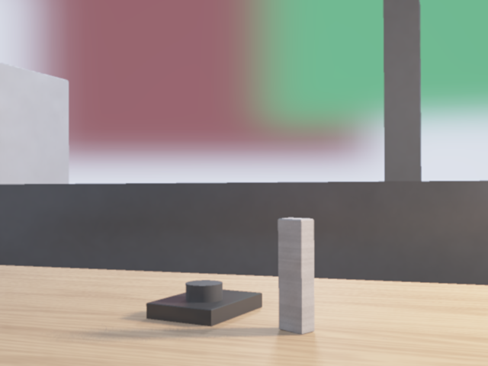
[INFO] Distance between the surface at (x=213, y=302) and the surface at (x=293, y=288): 7.5 cm
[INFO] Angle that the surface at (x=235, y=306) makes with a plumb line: 1°
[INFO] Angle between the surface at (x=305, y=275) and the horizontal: 90°
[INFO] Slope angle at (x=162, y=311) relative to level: 90°
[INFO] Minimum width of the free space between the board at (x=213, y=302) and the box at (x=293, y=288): 4.5 cm
